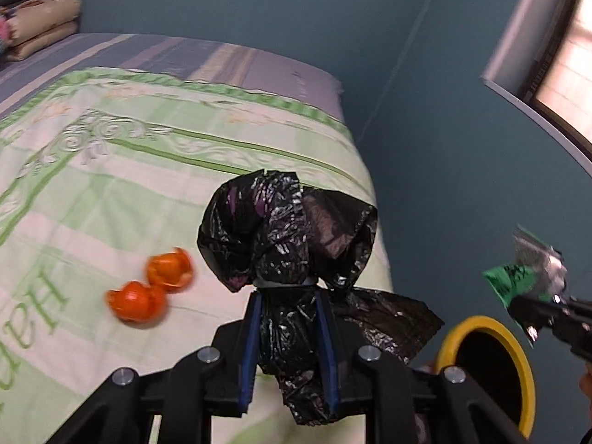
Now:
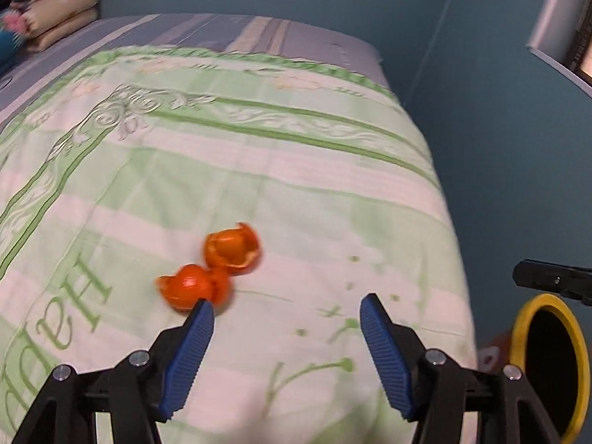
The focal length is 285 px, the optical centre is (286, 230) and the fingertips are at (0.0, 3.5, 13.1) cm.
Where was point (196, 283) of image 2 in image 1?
[137, 297]
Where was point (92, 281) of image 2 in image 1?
[52, 291]
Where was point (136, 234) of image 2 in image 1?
[92, 253]
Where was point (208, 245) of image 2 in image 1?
[150, 265]
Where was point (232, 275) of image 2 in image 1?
[168, 292]
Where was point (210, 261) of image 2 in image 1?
[150, 280]
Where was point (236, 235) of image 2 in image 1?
[173, 258]
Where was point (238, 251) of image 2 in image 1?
[174, 272]
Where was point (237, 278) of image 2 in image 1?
[172, 296]
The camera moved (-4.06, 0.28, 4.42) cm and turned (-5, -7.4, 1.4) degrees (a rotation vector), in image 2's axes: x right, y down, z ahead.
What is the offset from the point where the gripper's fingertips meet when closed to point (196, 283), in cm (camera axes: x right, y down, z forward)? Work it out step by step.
Match in image 1: (137, 297)
Lens distortion: too large to triangulate
Depth ≈ 24.8 cm
Right of the camera ≈ -8.3 cm
Down from the camera ≈ 4.8 cm
From the fingertips = (right, down, depth) - fingertips = (-8.3, 4.8, 24.8) - (0.0, 3.5, 13.1) = (-8.3, 1.3, 11.7) cm
Between the fingers? no
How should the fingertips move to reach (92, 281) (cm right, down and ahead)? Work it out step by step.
Match in image 1: (52, 291)
Lens distortion: too large to triangulate
Depth ≈ 25.7 cm
Right of the camera ≈ -21.5 cm
Down from the camera ≈ 5.6 cm
From the fingertips = (right, down, depth) - fingertips = (-21.5, 5.6, 25.7) - (0.0, 3.5, 13.1) = (-21.5, 2.1, 12.6) cm
Between the fingers? no
